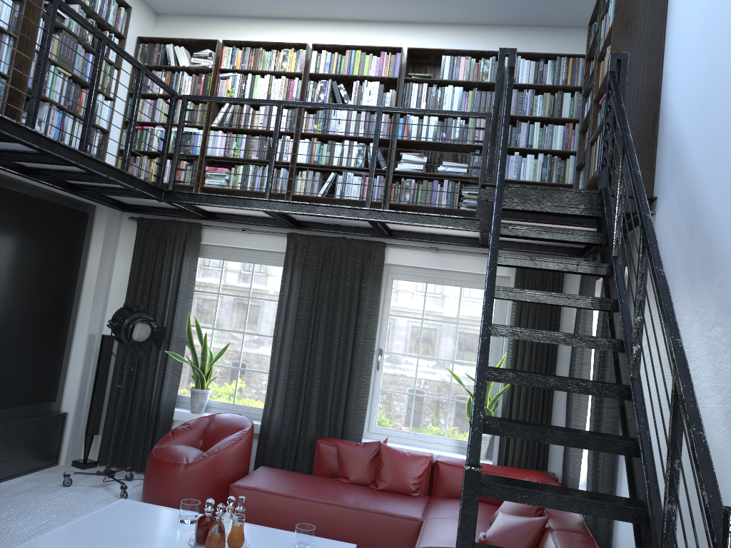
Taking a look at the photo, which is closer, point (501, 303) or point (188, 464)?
point (188, 464)

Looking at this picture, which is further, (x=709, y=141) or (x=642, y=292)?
(x=709, y=141)

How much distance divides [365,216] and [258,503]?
2273 mm

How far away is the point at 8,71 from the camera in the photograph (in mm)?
4344

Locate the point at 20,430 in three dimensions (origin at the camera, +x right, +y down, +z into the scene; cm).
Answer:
(-288, 152, 527)

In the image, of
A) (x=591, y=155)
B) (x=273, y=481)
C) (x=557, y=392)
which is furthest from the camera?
(x=557, y=392)

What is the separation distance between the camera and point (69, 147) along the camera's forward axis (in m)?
4.03

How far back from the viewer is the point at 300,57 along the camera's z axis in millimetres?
5935

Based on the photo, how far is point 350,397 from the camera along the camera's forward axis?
18.4 ft

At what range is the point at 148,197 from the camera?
514cm

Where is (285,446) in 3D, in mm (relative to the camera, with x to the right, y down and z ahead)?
(-714, 1758, 5623)

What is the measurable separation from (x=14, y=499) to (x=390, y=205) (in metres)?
3.76

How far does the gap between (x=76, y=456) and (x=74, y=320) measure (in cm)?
129

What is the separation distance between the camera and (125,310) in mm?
5392

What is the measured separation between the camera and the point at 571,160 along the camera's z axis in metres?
5.36

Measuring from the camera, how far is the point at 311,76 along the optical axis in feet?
19.5

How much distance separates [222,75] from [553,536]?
4.78 m

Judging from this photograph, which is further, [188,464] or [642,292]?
[188,464]

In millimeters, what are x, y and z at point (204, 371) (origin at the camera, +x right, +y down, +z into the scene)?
(-1504, 1148, 5912)

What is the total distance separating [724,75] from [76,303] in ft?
18.0

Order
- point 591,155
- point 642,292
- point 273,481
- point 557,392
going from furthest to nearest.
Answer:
point 557,392
point 273,481
point 591,155
point 642,292

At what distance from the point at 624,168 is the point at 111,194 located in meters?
4.10

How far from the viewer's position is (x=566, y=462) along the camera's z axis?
4.94 metres
